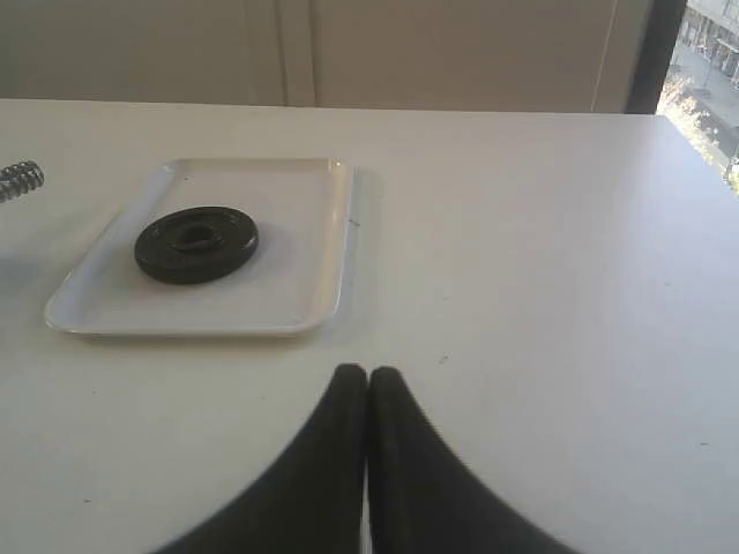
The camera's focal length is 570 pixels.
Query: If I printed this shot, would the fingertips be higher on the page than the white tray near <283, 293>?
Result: No.
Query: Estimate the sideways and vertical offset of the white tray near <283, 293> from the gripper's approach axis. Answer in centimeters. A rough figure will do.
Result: Left 6 cm, down 9 cm.
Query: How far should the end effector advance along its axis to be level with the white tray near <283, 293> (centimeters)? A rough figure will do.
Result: Around 26 cm.
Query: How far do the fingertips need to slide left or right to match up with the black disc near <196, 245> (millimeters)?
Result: Left 122 mm.
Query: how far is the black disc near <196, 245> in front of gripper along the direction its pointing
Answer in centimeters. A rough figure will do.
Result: Around 29 cm.
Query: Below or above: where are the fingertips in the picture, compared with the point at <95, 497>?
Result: Above.
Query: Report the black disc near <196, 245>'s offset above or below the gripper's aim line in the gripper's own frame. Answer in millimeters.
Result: Down 70 mm.
